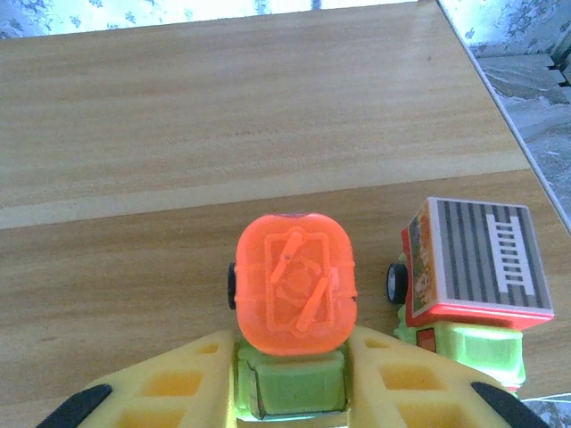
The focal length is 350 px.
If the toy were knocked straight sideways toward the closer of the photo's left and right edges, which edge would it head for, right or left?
right
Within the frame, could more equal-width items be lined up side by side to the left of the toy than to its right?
yes
